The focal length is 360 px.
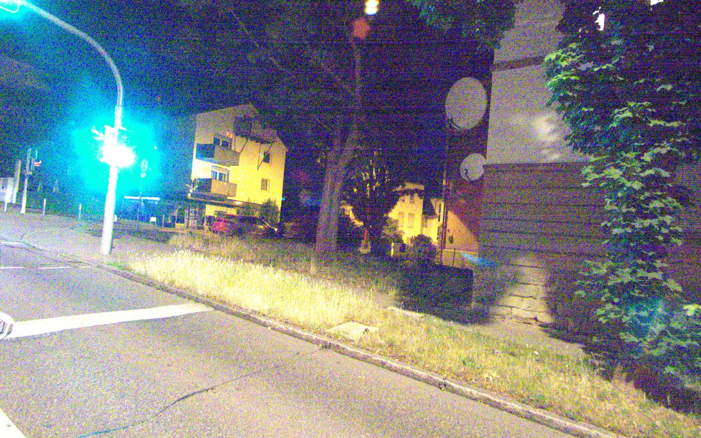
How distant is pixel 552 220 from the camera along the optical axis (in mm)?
6686

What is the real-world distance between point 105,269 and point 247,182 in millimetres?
27427

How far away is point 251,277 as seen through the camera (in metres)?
7.84

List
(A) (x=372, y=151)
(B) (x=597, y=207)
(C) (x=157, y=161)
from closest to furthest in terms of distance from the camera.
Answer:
(B) (x=597, y=207) < (A) (x=372, y=151) < (C) (x=157, y=161)

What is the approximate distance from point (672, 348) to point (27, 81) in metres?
27.4

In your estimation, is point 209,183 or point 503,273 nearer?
point 503,273

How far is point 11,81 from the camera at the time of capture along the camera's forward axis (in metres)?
19.1

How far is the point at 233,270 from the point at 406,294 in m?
4.03

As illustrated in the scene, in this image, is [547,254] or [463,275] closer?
[547,254]

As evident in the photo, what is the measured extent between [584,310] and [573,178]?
2.26 meters

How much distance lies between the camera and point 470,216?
20.5 metres

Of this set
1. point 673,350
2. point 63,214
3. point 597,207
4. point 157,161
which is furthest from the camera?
point 157,161

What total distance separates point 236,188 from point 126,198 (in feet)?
37.9

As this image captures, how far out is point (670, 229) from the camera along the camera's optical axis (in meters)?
3.56

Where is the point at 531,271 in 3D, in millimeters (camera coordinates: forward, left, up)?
(6799, -3377, -777)

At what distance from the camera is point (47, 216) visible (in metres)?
19.2

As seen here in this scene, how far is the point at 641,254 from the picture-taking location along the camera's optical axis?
3952 mm

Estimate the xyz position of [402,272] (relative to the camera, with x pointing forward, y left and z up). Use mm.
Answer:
(12409, -1738, -1433)

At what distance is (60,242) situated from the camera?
10691mm

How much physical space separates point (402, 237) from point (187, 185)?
23.4 metres

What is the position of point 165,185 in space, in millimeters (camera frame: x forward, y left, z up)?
(30911, 15976, 3535)

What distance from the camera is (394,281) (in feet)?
32.7

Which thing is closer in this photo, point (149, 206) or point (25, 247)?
point (25, 247)
